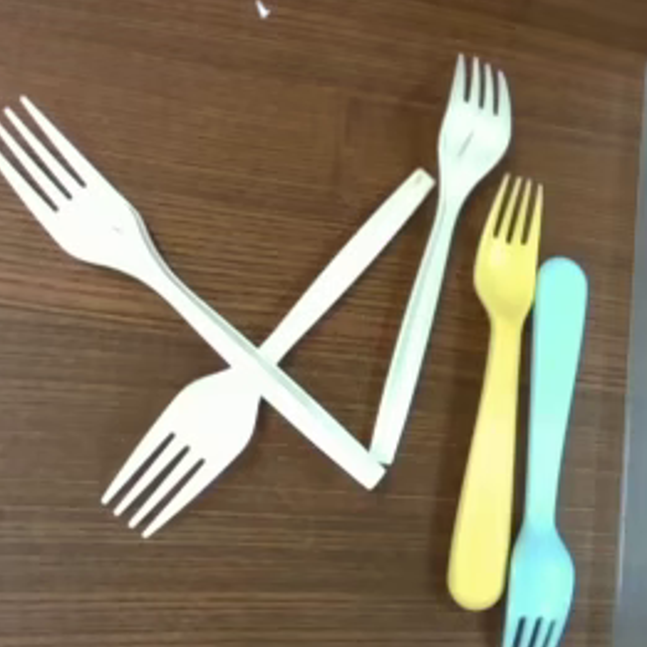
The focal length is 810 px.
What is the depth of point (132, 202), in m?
0.276
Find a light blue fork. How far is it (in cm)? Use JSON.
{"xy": [541, 588], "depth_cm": 28.5}
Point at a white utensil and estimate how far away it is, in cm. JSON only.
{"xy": [199, 435], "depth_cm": 25.5}
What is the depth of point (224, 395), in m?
0.259
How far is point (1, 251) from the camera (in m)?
0.260
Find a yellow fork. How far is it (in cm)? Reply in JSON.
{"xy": [509, 244], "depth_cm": 30.9}
